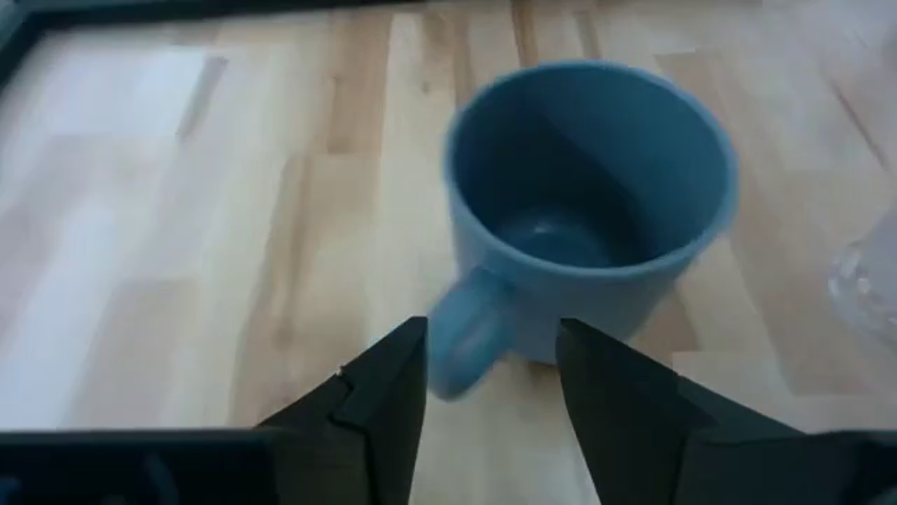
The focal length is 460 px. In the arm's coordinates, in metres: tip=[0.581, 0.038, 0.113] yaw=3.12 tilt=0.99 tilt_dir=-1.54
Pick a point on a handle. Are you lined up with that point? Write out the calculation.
Handle: at (461, 334)
Where the gripper would land if lowered straight down: (496, 437)
Error right in the picture: about -0.008 m
Error up in the picture: about 0.007 m
Picture right, in the arm's axes = (cos(yaw), sin(yaw)) = (cos(3.12), sin(3.12)) = (-1.000, 0.022)
Picture up, in the arm's axes = (-sin(yaw), cos(yaw)) = (-0.022, -1.000)
Move = error right * picture right + error up * picture up = -0.008 * (-1.000, 0.022) + 0.007 * (-0.022, -1.000) = (0.008, -0.007) m
Goal = tip + move = (0.581, 0.038) + (0.008, -0.007) = (0.589, 0.031) m
Distance to move = sqrt(0.008^2 + (-0.007)^2) = 0.011 m
Lined up (within 0.02 m)? 0.011 < 0.02, so yes
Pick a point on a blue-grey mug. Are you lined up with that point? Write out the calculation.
Blue-grey mug: at (596, 211)
Where the gripper would land if lowered straight down: (496, 437)
Error right in the picture: about 0.047 m
Error up in the picture: about 0.082 m
Picture right, in the arm's axes = (cos(yaw), sin(yaw)) = (cos(3.12), sin(3.12)) = (-1.000, 0.022)
Picture up, in the arm's axes = (-sin(yaw), cos(yaw)) = (-0.022, -1.000)
Move = error right * picture right + error up * picture up = 0.047 * (-1.000, 0.022) + 0.082 * (-0.022, -1.000) = (-0.049, -0.081) m
Goal = tip + move = (0.581, 0.038) + (-0.049, -0.081) = (0.532, -0.043) m
Distance to move = sqrt((-0.049)^2 + (-0.081)^2) = 0.095 m
Lined up (within 0.02 m)? 0.095 >= 0.02, so no
